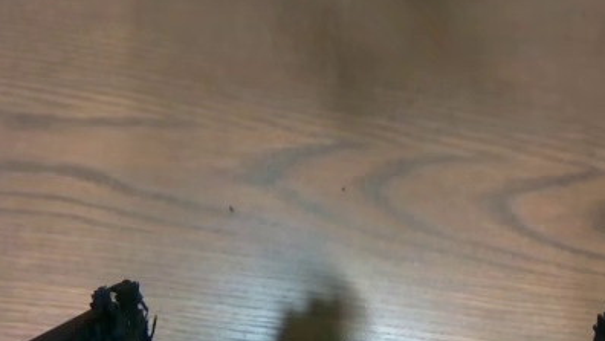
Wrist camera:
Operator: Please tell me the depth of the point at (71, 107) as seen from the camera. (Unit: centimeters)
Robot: Depth: 44.4 cm.
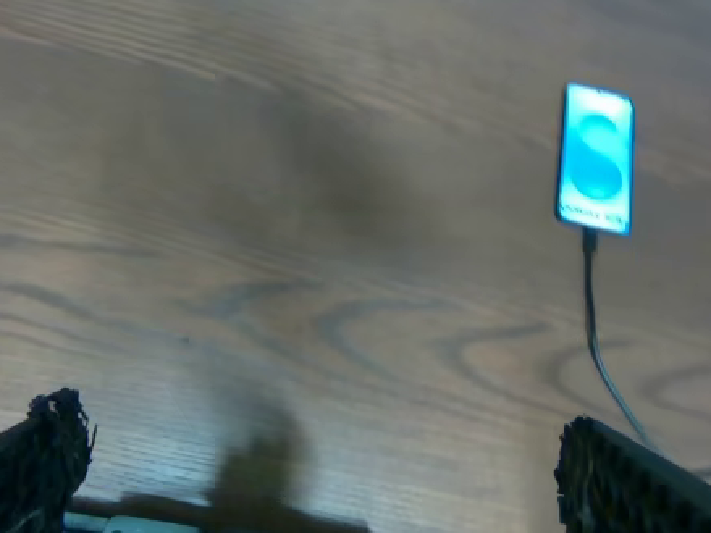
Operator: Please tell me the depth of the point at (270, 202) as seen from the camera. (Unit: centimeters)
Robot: Depth: 47.3 cm.
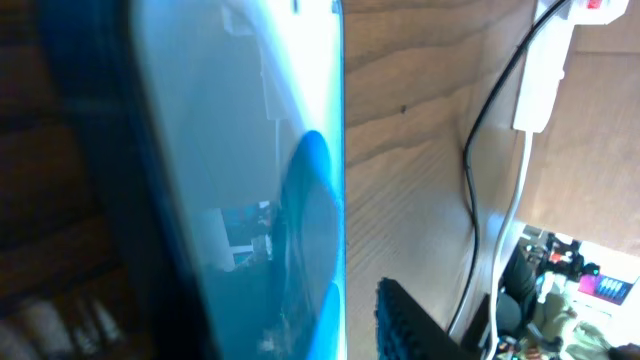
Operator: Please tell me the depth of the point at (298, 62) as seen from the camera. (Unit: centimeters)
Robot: Depth: 8.7 cm.
